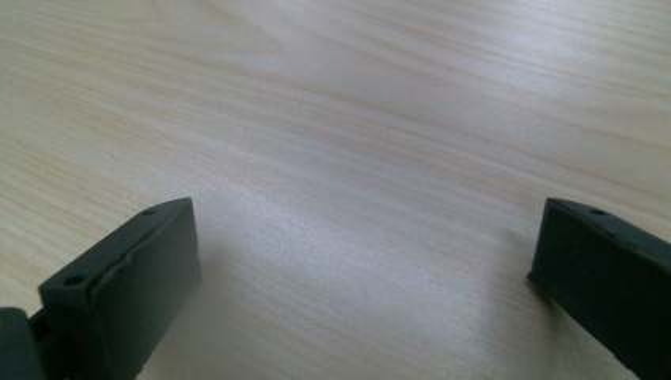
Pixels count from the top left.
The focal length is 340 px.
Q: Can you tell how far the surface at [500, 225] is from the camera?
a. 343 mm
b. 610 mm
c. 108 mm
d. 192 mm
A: c
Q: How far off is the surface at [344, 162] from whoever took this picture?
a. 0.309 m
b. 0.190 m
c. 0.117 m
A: c
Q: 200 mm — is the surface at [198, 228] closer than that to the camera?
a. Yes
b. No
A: a
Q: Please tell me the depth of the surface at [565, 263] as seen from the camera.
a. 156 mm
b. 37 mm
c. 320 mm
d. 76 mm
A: d
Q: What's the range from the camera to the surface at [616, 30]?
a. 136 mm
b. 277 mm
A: a
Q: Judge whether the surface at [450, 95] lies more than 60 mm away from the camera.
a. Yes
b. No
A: a
